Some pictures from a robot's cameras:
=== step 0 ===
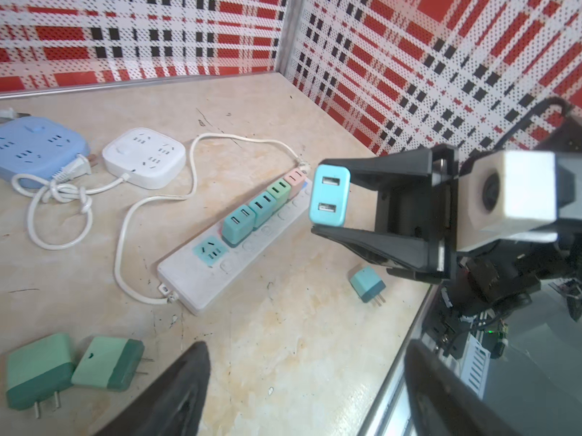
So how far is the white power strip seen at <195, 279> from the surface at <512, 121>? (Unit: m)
Roughly 0.700 metres.
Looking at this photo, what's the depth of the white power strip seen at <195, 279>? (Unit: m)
Roughly 0.318 metres.
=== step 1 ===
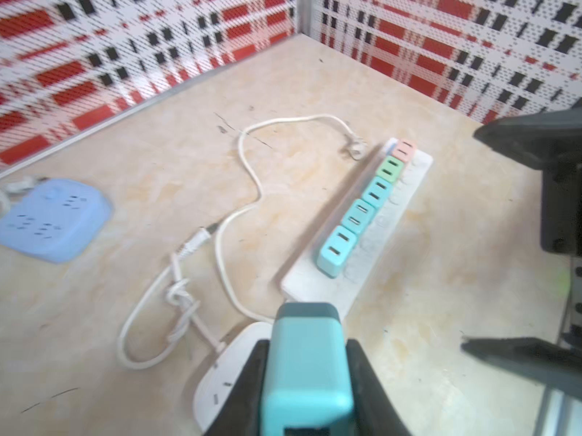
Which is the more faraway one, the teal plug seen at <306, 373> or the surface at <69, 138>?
The surface at <69, 138>.
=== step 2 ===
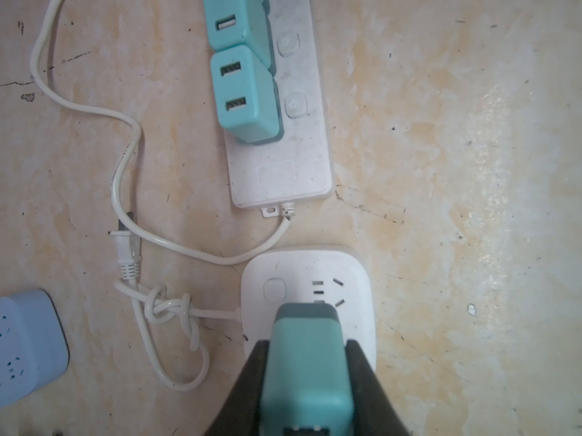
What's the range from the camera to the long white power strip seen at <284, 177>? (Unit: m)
Roughly 0.176 metres.
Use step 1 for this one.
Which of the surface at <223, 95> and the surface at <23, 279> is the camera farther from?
The surface at <223, 95>.
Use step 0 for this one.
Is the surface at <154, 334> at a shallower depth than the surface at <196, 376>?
No.
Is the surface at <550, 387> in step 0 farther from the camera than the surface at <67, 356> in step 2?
Yes.
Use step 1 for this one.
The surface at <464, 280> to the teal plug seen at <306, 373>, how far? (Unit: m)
Roughly 0.327 metres.
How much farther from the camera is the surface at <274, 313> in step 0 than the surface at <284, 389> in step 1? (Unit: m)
0.284 metres.
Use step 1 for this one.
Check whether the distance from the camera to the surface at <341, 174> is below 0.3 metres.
No.
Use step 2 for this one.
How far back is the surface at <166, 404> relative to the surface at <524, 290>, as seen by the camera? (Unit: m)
Roughly 0.095 metres.
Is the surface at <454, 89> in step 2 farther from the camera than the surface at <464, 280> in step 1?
No.
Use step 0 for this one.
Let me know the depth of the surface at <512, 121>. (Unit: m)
Roughly 0.512 metres.
